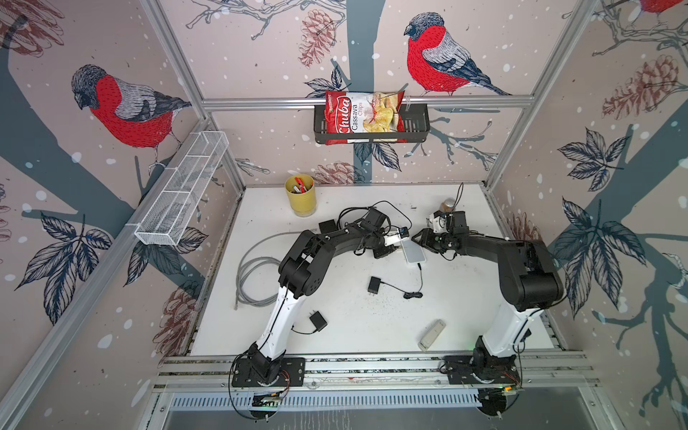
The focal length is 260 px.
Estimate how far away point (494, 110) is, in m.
0.996
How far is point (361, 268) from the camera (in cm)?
96.0
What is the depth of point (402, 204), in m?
1.159
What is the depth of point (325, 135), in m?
0.931
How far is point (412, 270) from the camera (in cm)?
95.6
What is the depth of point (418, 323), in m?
0.840
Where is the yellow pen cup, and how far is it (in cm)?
(300, 188), 105.9 cm
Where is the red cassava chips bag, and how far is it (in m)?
(345, 111), 0.888 m
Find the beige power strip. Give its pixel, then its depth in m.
(436, 329), 0.790 m
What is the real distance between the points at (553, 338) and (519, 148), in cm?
69.5
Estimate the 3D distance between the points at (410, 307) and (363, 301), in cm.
15.8
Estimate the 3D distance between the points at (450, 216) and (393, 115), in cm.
38.7
